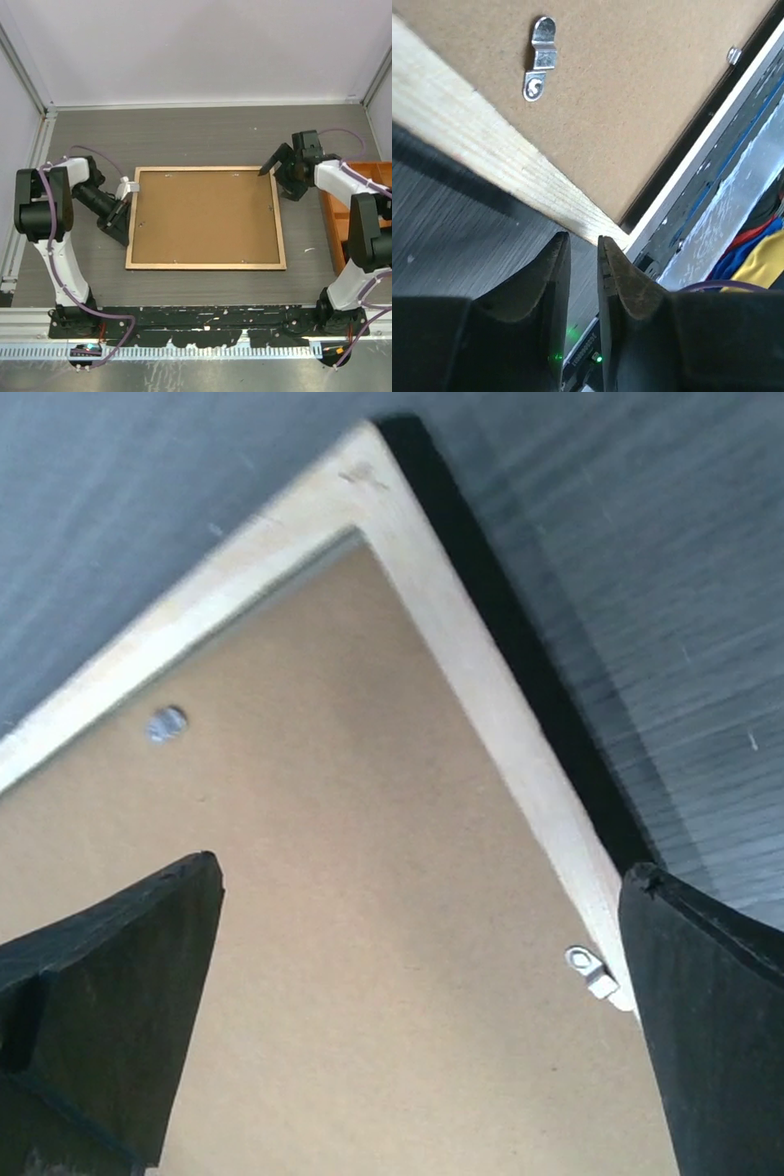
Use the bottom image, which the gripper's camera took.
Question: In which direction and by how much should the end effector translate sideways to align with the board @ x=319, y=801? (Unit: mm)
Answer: 31mm left

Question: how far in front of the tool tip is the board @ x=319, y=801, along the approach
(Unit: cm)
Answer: 5.7cm

